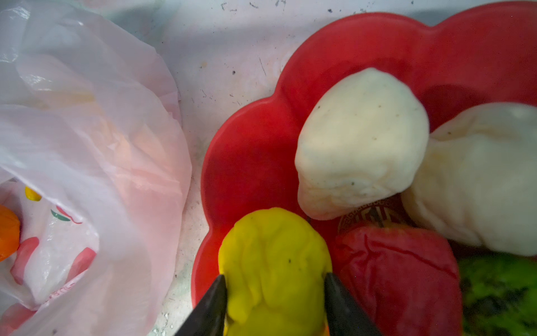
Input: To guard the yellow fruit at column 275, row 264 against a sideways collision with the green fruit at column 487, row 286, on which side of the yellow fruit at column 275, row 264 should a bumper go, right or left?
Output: Right
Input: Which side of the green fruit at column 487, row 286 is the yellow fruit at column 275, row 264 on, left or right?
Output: Left
